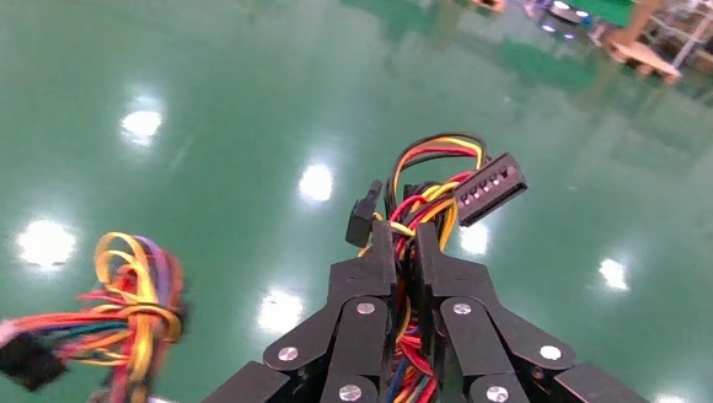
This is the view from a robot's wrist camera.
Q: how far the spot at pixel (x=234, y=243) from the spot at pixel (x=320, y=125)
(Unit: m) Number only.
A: 0.91
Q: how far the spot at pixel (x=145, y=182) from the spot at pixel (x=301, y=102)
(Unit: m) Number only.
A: 0.97
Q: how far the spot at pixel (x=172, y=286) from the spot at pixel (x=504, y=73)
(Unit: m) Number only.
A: 3.82
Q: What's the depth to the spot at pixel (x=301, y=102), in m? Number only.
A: 2.57
